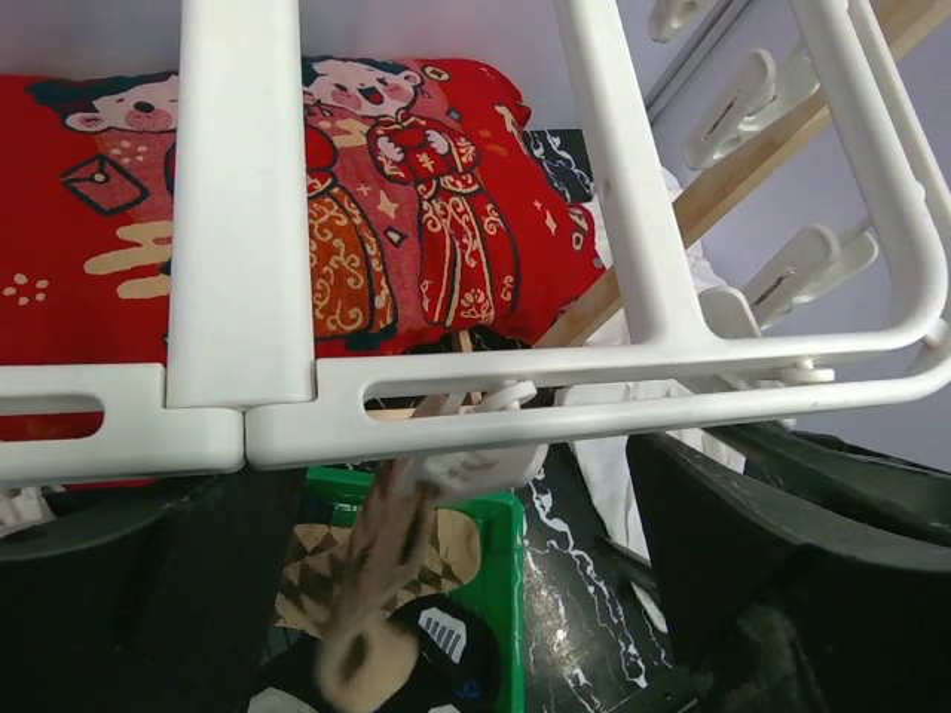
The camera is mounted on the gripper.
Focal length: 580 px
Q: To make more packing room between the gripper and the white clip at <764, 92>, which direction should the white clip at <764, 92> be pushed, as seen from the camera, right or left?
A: right
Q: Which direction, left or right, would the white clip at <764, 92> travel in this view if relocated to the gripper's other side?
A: left
